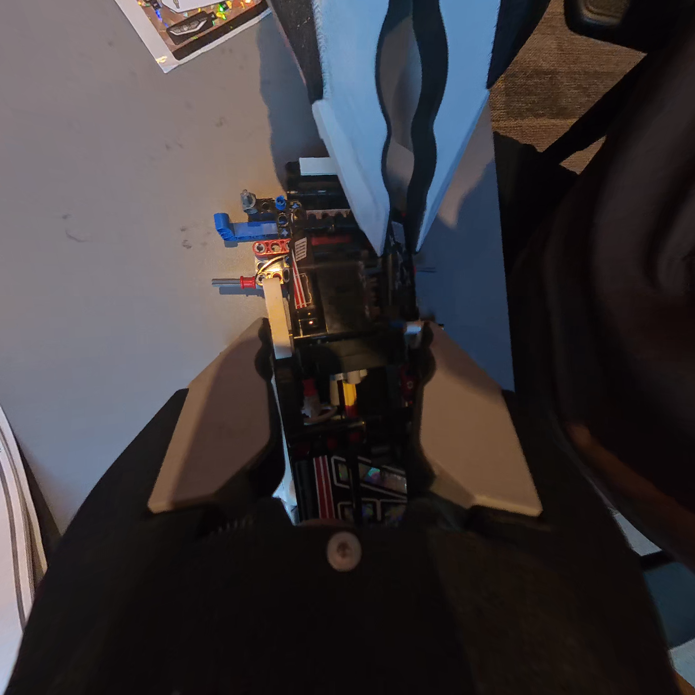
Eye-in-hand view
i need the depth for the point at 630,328 around 179mm
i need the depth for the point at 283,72 around 173mm
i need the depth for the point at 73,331 around 162mm
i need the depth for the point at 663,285 around 168mm
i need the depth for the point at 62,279 around 159mm
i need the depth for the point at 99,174 around 159mm
